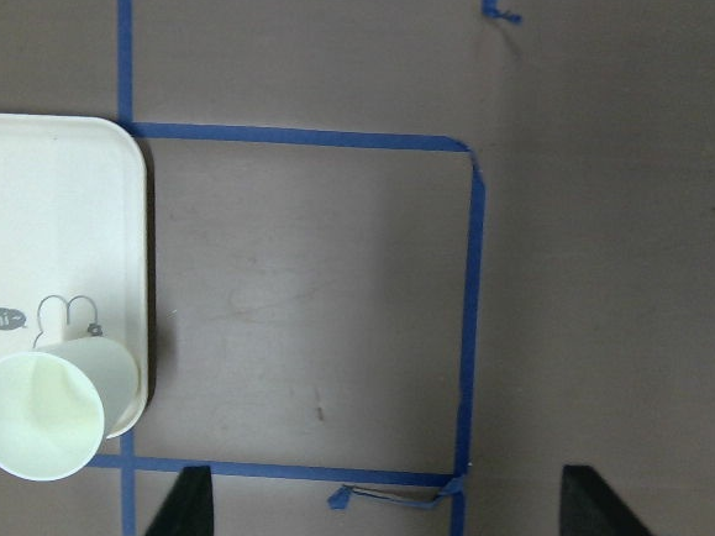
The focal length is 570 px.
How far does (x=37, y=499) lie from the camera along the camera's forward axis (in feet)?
1.373

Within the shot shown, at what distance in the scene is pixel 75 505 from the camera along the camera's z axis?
1.373ft

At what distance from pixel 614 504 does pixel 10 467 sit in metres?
0.336

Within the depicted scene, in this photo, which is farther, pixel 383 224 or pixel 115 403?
pixel 383 224

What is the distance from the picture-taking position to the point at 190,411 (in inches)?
16.12

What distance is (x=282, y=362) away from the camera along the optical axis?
1.328ft

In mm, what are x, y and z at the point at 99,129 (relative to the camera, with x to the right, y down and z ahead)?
(-174, -93, 383)

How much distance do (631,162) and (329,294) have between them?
223 millimetres

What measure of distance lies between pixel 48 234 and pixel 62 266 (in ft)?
0.078

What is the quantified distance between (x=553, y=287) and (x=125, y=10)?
0.344 metres

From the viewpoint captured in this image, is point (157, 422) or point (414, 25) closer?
point (414, 25)

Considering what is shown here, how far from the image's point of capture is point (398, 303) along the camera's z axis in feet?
1.311

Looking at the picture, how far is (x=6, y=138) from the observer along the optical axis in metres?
0.387

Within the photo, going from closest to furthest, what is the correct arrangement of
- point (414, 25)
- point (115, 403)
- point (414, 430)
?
1. point (115, 403)
2. point (414, 25)
3. point (414, 430)

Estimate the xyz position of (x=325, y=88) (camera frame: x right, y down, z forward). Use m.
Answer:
(-0.022, -0.120, 0.384)

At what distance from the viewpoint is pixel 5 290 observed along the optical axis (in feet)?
1.311

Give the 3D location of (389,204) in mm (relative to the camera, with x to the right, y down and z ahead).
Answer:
(22, -43, 392)

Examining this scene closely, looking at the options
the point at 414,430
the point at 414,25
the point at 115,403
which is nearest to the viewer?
the point at 115,403

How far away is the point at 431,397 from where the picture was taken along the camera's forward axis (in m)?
0.407

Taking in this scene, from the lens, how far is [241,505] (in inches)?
16.39

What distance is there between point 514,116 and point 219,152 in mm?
200

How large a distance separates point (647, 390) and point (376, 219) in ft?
0.742
